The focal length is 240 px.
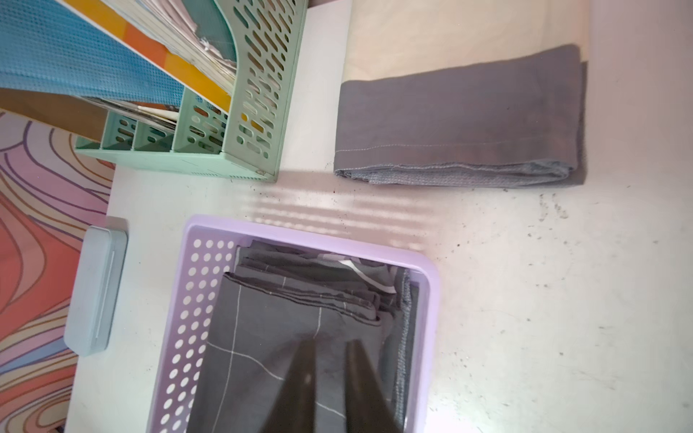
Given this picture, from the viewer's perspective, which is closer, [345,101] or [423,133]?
[423,133]

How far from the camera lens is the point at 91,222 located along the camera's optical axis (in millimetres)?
497

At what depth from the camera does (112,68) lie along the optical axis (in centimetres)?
25.0

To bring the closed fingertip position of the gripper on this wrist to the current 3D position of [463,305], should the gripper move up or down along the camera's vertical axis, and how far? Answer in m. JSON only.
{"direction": "down", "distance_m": 0.025}

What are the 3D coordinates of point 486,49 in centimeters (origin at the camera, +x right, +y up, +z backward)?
(14.2, 14.8, -23.1)

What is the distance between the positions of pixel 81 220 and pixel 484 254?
699mm

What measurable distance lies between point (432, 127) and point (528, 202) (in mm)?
104

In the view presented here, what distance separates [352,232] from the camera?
0.888 ft

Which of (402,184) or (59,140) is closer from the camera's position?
(402,184)

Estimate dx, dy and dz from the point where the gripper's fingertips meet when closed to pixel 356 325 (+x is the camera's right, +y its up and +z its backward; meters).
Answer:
(0.016, -0.039, -0.118)

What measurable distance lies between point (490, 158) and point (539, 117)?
47mm

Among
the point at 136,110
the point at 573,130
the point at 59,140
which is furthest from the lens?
the point at 59,140

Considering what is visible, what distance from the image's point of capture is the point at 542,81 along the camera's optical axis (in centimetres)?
20.5

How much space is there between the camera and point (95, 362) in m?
0.42

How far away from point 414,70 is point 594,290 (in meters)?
0.24

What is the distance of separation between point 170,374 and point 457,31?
450 millimetres

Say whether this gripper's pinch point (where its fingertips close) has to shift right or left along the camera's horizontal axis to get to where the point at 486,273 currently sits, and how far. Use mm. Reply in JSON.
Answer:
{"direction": "right", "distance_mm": 133}

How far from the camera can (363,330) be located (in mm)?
210

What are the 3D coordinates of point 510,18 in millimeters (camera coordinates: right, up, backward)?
(163, 173, -228)

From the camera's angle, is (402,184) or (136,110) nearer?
(402,184)

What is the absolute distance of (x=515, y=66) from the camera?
8.52 inches

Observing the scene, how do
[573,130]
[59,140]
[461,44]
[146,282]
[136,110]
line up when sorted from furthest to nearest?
[59,140]
[146,282]
[136,110]
[461,44]
[573,130]

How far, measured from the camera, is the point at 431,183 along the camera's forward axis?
23.2 cm

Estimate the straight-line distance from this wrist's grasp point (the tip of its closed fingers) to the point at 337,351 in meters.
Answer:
0.14

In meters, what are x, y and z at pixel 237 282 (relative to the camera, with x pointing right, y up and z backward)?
(-0.110, -0.068, -0.266)

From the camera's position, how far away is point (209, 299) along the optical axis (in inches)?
11.71

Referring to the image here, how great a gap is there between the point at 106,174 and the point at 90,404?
40.1 centimetres
